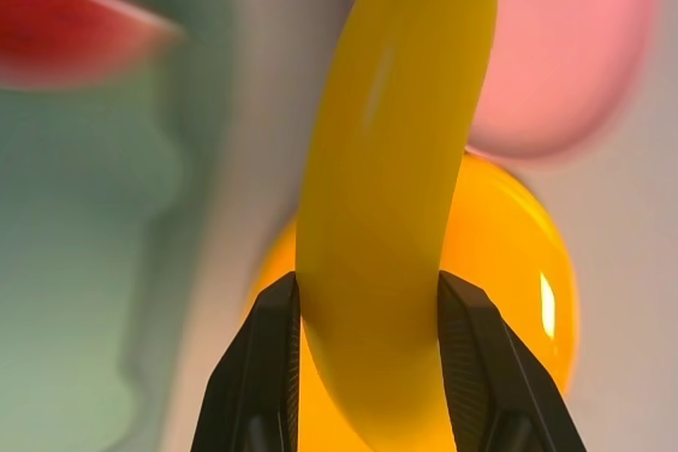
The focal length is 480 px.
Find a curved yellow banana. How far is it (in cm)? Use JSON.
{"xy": [410, 61], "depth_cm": 9.7}
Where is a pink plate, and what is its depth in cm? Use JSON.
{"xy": [572, 28], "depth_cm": 25.6}
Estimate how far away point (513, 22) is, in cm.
24.1
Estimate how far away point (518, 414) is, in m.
0.080
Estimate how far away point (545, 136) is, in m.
0.253
